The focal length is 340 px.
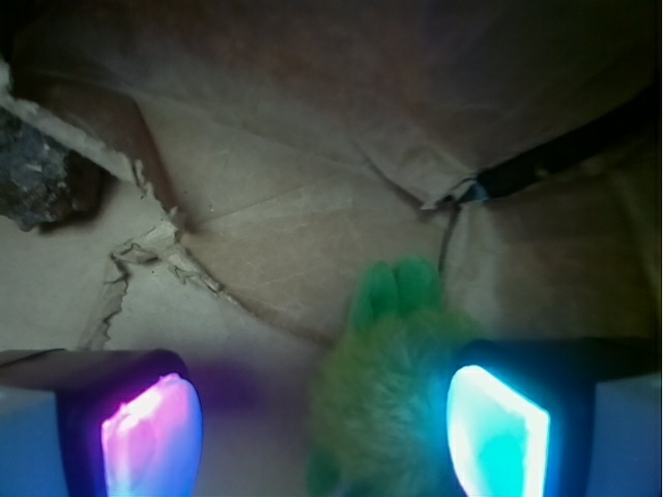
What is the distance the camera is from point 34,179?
7.6cm

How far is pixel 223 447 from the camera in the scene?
83mm

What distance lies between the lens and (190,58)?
105 mm

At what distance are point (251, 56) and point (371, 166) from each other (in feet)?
0.168

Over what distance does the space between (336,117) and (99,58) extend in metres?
0.076

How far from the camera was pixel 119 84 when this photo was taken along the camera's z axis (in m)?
0.104

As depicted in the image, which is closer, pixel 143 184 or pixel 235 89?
pixel 143 184

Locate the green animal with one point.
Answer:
(388, 388)

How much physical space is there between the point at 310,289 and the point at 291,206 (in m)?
0.027

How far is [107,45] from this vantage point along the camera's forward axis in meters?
0.099

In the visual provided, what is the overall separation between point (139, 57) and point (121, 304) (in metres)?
0.077

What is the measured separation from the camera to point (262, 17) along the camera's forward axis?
0.313 feet

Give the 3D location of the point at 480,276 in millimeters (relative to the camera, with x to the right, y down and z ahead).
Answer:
(48, 7, 98)

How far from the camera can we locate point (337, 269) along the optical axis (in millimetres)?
100

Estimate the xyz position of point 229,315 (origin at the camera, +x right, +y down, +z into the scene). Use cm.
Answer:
(-2.3, 1.7, 9.2)

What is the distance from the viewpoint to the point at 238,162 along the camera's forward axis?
0.108 m

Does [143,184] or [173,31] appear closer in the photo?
[143,184]
